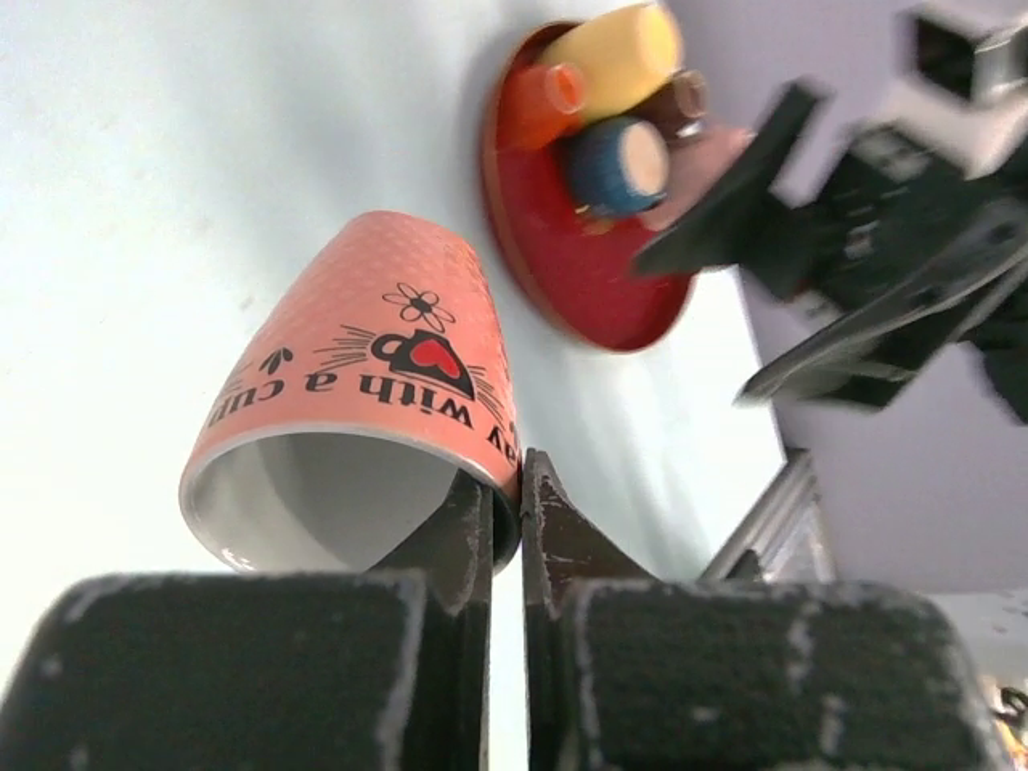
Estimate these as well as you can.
How wide is the adjacent blue patterned cup at x=615, y=164 where the fingers would close on it? Reply in plain English.
Looks like 94 millimeters.
Could you check which is nearer to the camera, the glossy orange ceramic mug at x=370, y=392 or the adjacent blue patterned cup at x=615, y=164? Reply in plain English.
The glossy orange ceramic mug, by the look of it.
What is the true 3D distance from the adjacent blue patterned cup at x=615, y=164 to the glossy orange ceramic mug at x=370, y=392? Reply in plain English.
Roughly 471 millimeters in a straight line.
